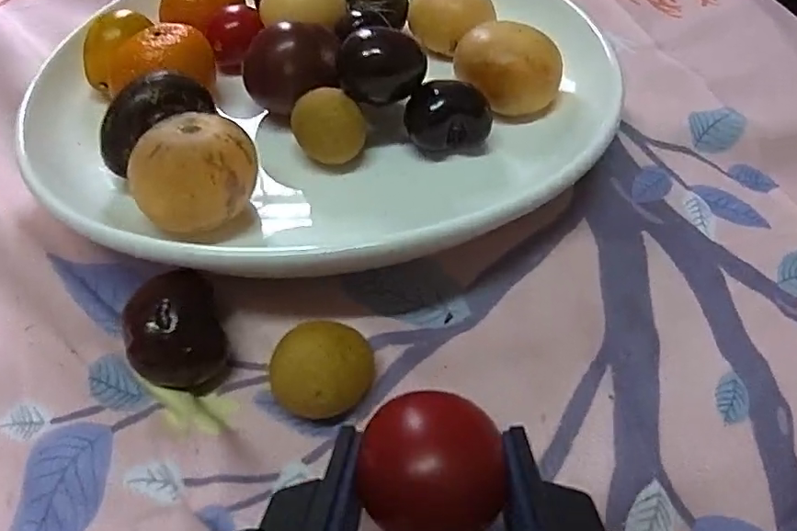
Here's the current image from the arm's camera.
Q: 0.04 m of clearance, enough for the small yellow fruit located at (x=324, y=371)?
A: yes
Q: Depth to the white plate, please. Report lengths in m.
A: It's about 0.189 m away.
Q: how far away is the dark plum located at (x=381, y=64) from the camera in this shot
Report lengths in m.
A: About 0.182 m.
